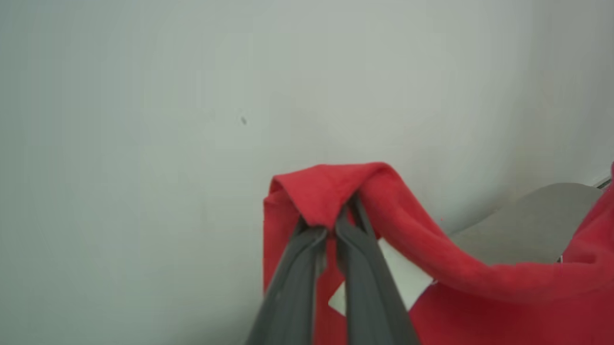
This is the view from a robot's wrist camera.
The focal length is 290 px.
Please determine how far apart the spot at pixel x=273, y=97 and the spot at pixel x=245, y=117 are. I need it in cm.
4.3cm
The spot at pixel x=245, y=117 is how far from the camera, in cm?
35.8cm
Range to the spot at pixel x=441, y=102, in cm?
47.2cm
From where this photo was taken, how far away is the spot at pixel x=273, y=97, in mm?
362mm
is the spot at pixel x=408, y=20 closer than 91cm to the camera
yep
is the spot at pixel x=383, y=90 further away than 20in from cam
nope
